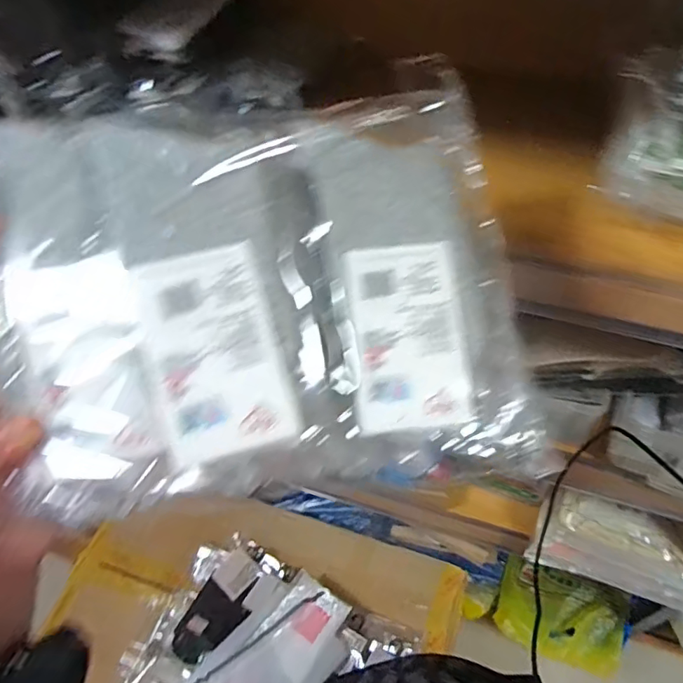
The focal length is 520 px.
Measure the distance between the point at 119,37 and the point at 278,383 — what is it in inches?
17.57

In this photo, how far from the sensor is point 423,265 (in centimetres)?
31.4

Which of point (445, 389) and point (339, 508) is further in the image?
point (339, 508)

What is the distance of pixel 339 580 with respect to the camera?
103.9 cm

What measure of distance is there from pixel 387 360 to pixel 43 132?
0.246 m

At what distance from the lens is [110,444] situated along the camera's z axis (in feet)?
0.976

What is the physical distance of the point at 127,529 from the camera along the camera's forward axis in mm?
1118

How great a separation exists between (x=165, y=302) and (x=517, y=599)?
1159mm

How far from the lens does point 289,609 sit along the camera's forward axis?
0.958 meters

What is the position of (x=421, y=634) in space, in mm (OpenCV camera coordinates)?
(153, 531, 950)

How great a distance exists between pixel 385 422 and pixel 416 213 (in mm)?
132

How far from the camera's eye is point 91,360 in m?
0.303

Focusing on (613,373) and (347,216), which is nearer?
(347,216)

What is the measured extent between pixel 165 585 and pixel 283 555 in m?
0.227

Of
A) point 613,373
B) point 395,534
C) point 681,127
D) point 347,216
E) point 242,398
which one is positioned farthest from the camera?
point 395,534

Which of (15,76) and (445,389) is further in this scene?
(15,76)

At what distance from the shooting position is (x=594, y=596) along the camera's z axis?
3.628ft

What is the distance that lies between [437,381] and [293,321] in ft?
0.286

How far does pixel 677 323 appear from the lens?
0.409m

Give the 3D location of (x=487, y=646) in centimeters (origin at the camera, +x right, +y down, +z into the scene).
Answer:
(33.4, 68.0, 114.6)

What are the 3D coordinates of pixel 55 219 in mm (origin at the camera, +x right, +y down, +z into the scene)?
(-154, -70, 327)

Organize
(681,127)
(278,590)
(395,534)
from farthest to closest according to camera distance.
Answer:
(395,534)
(278,590)
(681,127)

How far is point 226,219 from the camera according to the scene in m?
0.313
